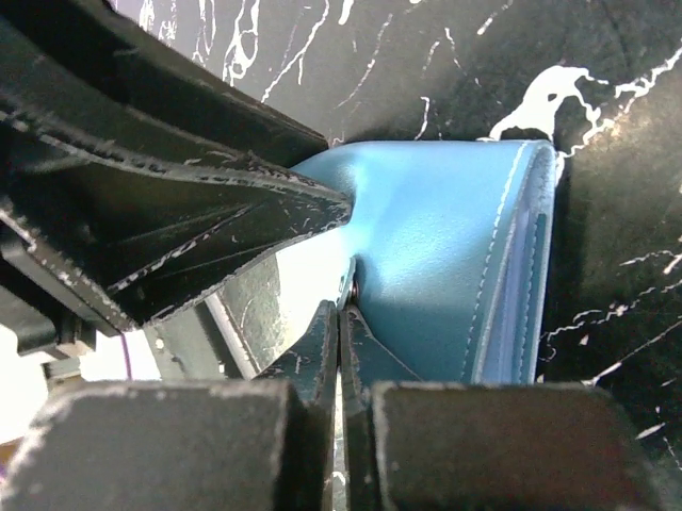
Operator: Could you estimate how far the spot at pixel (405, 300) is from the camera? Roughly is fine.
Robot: 5 inches
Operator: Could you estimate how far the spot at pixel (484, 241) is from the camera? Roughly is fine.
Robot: 4 inches
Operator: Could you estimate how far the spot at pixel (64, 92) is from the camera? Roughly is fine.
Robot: 3 inches
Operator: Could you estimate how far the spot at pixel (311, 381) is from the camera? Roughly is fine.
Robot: 3 inches
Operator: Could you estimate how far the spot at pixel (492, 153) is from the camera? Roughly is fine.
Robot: 4 inches
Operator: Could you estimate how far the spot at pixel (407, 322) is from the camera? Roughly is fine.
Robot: 5 inches
